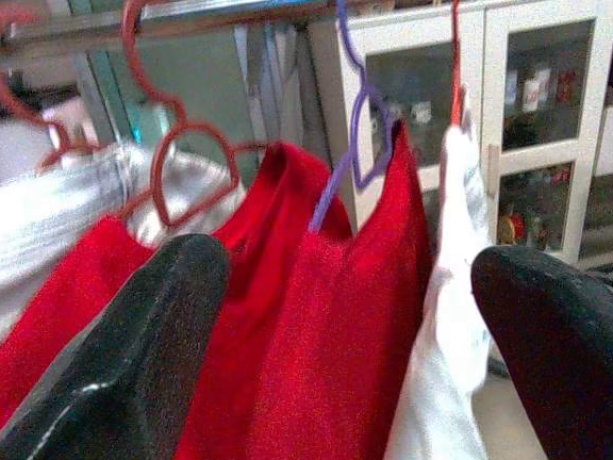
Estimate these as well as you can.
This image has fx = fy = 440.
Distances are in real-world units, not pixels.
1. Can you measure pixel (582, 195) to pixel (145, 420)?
130.2 centimeters
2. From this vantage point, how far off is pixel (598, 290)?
7.0 centimeters
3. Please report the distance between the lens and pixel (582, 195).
111.8 centimeters
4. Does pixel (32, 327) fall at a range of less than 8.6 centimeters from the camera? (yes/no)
no
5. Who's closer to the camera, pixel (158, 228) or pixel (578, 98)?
pixel (158, 228)
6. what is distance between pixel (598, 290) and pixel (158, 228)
23.2 centimeters
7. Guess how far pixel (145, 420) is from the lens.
6.2 centimeters
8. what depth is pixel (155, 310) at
6.7 centimeters
